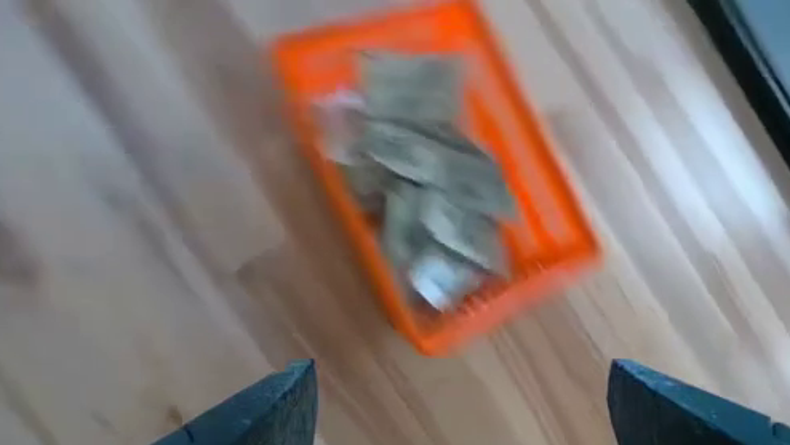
Along the gripper's own axes, the filled bin at (437, 192) is offset from the fingertips by 0 centimetres to the left, 1 centimetre up and 17 centimetres forward.
